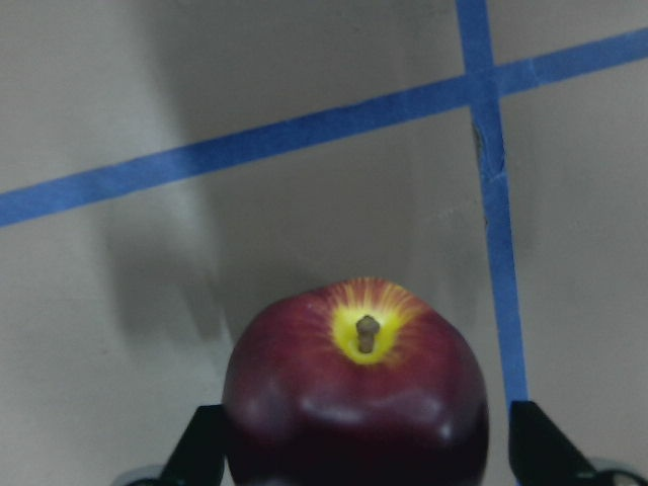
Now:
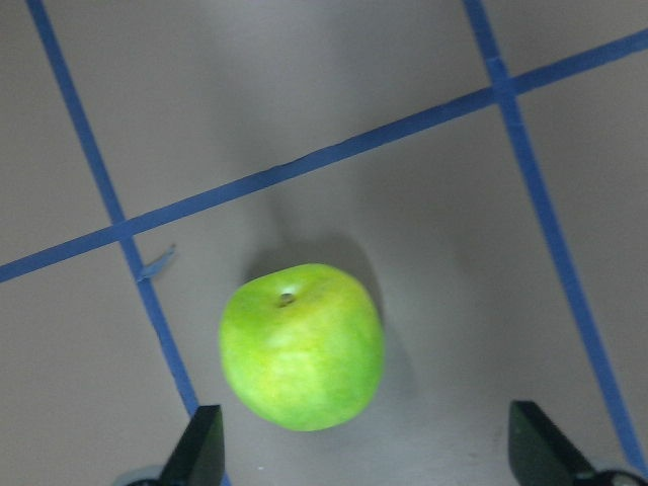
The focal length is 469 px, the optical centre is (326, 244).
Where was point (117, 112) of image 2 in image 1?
out of view
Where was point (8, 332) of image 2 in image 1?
out of view
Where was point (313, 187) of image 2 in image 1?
out of view
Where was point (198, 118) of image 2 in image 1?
out of view
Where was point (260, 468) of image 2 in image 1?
out of view
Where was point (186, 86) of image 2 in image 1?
out of view
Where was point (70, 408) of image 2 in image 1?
out of view
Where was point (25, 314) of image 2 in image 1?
out of view
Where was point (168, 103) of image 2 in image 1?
out of view
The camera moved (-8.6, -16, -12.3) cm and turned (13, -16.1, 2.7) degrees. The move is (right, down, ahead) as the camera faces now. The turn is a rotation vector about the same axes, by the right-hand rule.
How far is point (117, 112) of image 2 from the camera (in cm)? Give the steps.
In image 1: out of view, so can't triangulate
Depth by eye ≈ 27.9 cm
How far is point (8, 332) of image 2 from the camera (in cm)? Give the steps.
In image 1: out of view, so can't triangulate
Depth by eye ≈ 30.1 cm
